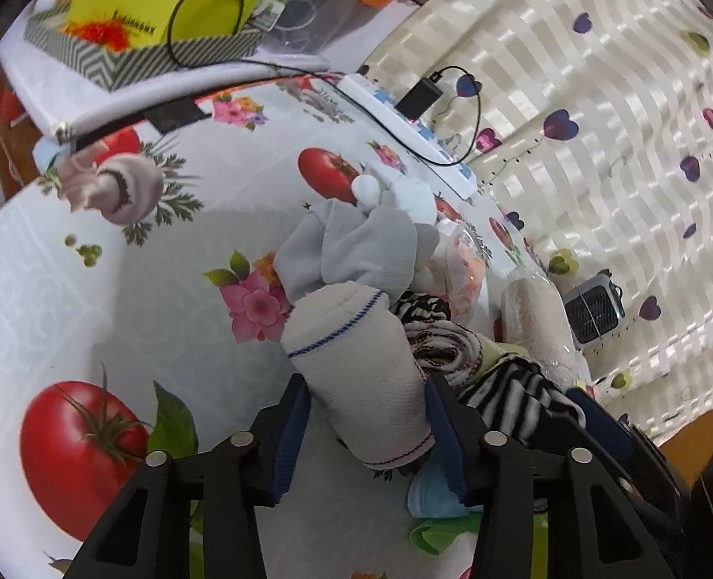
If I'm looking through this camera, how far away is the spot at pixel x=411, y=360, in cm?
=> 11
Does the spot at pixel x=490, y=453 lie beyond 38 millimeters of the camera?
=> Yes
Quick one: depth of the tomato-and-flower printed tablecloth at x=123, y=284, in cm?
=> 10
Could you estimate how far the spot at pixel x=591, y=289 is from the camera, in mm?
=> 438
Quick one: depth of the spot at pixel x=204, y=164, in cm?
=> 16
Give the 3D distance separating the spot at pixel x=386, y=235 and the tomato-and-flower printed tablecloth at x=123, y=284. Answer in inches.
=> 5
